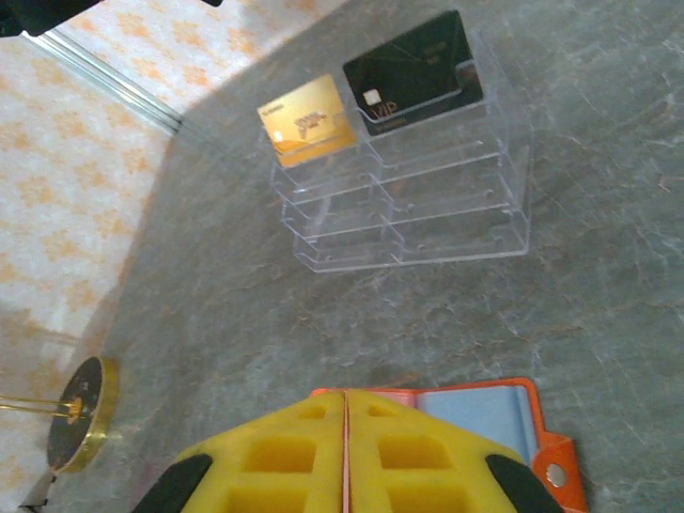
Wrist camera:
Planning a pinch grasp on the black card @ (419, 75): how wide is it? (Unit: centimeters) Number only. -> 5.3
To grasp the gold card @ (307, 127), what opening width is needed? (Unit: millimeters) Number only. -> 55
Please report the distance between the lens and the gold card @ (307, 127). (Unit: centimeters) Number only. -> 34.0
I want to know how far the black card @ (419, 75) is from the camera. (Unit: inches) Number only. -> 10.5
